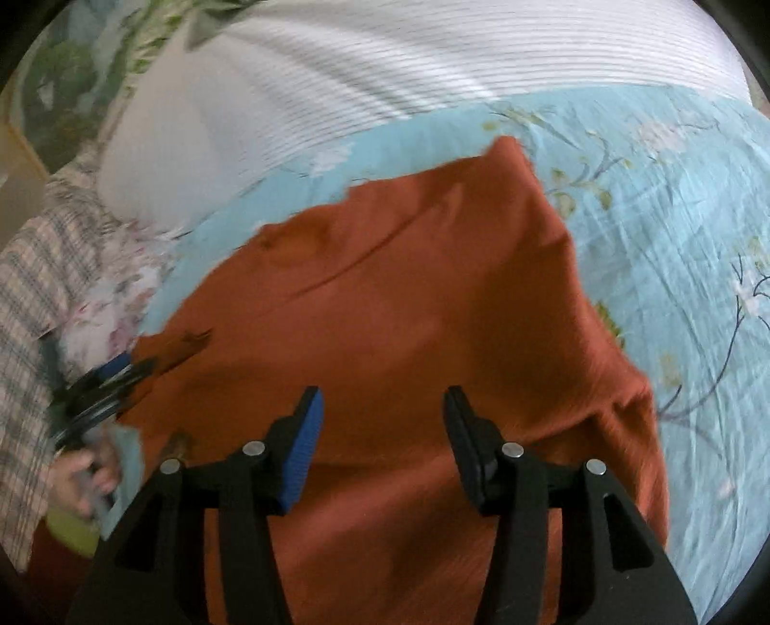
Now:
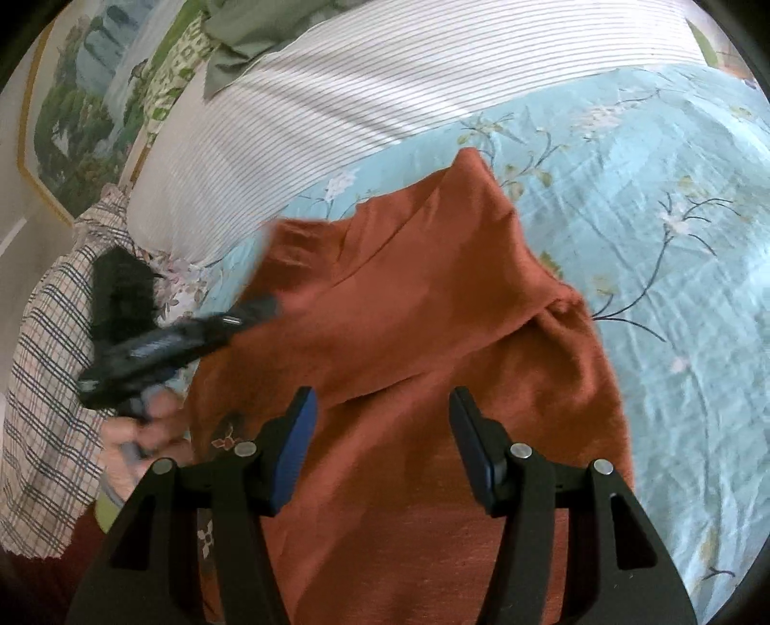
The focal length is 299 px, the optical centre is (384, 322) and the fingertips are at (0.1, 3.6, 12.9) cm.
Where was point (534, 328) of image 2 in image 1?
[587, 424]
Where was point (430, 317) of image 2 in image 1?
[444, 363]
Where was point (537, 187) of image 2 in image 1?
[594, 208]
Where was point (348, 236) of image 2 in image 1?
[332, 228]
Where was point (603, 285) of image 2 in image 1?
[670, 370]
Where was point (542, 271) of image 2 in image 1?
[605, 337]
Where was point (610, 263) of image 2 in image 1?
[681, 340]
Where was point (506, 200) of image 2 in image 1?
[557, 217]
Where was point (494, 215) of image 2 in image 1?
[540, 236]
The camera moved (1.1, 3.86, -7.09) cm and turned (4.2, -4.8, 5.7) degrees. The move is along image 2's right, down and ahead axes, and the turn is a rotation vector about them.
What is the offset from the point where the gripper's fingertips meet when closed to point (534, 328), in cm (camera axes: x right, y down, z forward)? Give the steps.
Match in image 1: (587, 424)
Lens distortion: too large to triangulate
Depth ≈ 16.1 cm
Right of the camera ≈ 8.8 cm
Down from the camera ≈ 0.3 cm
From the fingertips = (right, down, depth) - fingertips = (8.8, 0.3, 16.1) - (0.1, 3.6, 12.9) = (8.7, -3.3, 3.2) cm
Between the fingers? no
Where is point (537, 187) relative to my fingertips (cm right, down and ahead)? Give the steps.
Match in image 1: (594, 208)
Lens distortion: too large to triangulate
Depth ≈ 21.8 cm
Right of the camera ≈ 13.4 cm
Down from the camera ≈ -11.9 cm
From the fingertips = (right, down, depth) - fingertips = (13.4, -11.9, 21.8) - (0.1, 3.6, 12.9) = (13.3, -15.5, 8.9) cm
Between the fingers? no
